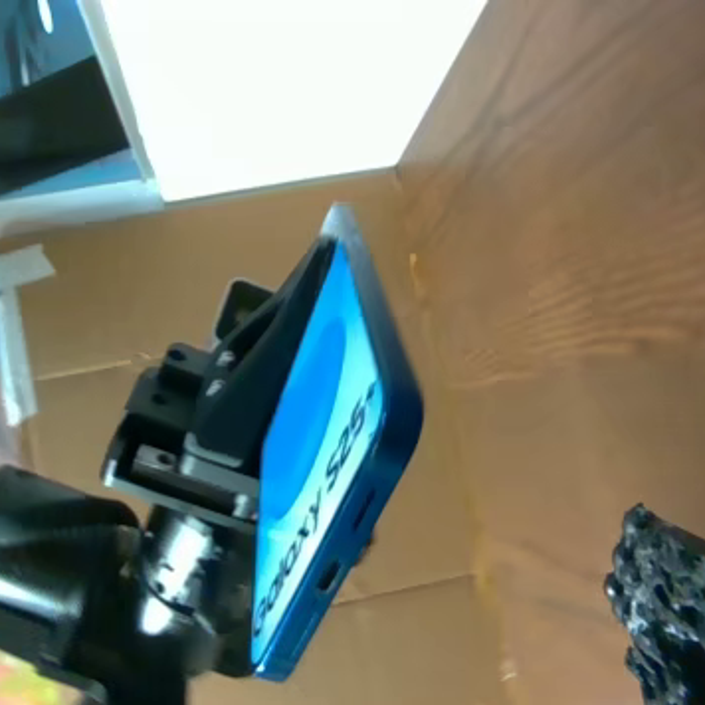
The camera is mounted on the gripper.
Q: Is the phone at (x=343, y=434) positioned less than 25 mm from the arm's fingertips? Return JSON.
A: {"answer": false}
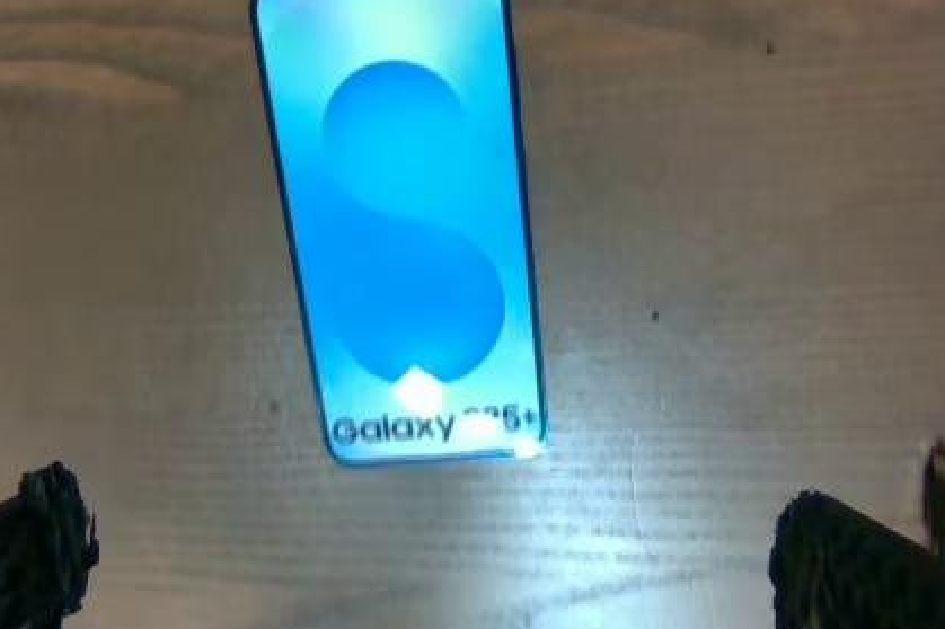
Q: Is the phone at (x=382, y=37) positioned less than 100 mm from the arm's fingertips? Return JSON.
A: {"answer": false}
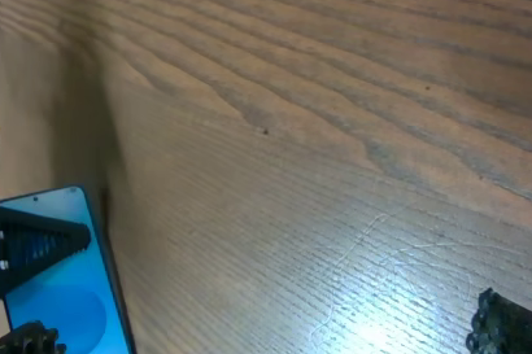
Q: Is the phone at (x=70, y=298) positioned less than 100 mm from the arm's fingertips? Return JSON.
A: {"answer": false}
